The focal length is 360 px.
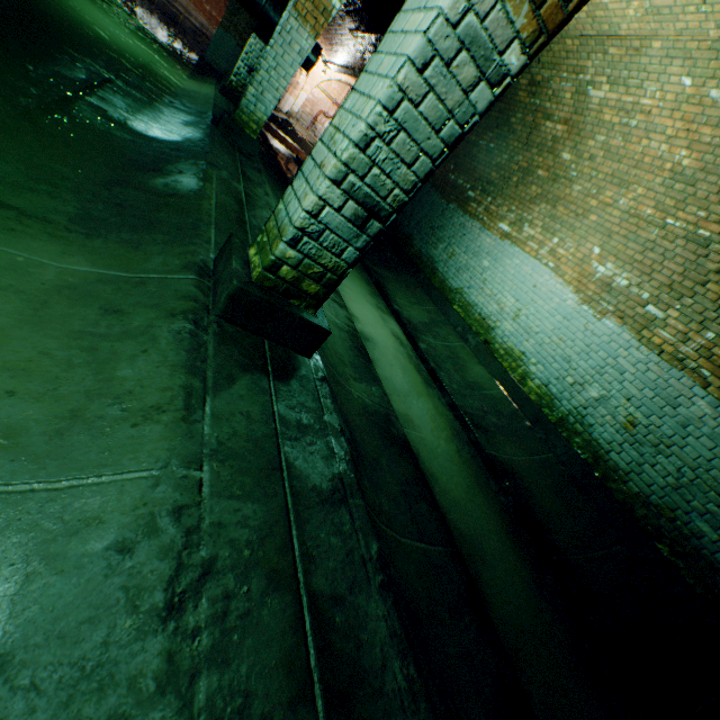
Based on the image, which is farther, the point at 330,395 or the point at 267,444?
the point at 330,395

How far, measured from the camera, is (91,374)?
53.5 inches

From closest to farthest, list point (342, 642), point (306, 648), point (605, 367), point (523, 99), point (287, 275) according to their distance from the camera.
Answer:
point (306, 648) → point (342, 642) → point (287, 275) → point (605, 367) → point (523, 99)

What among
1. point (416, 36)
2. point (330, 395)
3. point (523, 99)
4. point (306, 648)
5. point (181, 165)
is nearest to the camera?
point (306, 648)

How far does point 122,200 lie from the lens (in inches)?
101

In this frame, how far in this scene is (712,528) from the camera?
3807 millimetres

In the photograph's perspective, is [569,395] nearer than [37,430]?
No

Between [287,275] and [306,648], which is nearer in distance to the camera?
[306,648]

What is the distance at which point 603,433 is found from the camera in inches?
190

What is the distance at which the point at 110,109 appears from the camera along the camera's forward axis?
402 centimetres

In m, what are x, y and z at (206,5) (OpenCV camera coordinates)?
(-9.20, -21.27, 21.58)

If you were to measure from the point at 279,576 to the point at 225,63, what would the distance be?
52.8ft

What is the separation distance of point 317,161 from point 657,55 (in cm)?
549

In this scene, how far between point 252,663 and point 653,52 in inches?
278

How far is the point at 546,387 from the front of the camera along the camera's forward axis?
561 centimetres

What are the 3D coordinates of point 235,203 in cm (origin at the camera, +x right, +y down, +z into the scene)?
(-120, -152, 349)

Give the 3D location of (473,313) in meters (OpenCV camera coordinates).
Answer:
(2.25, -0.93, 7.18)

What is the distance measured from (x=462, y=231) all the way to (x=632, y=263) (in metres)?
3.72

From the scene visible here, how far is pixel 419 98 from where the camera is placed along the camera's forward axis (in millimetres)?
1562

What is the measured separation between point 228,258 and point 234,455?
1198 mm

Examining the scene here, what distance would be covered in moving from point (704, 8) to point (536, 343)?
4052 millimetres

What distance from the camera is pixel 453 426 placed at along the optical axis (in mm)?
4582

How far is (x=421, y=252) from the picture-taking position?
9078mm
